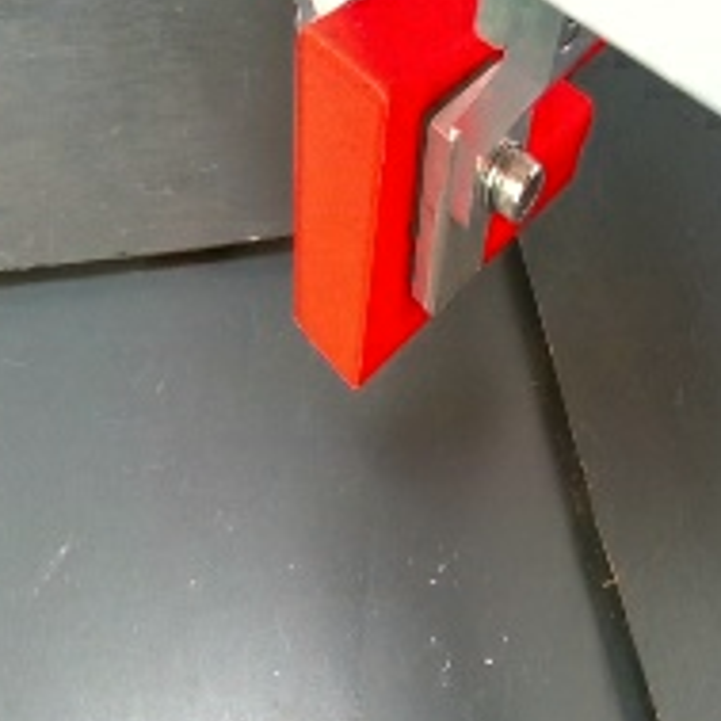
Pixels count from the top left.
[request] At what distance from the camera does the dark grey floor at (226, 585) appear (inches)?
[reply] Approximately 7.5in
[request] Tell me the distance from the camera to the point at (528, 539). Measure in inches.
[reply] Approximately 7.8in
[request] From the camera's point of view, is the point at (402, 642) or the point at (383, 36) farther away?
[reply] The point at (402, 642)
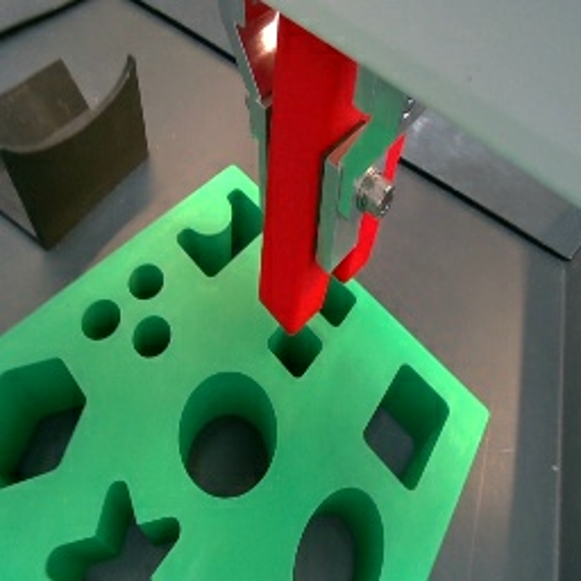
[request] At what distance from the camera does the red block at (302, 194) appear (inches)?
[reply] Approximately 4.9in
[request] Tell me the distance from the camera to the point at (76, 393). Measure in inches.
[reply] Approximately 8.6in
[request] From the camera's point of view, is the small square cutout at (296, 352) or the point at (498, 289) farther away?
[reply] The point at (498, 289)
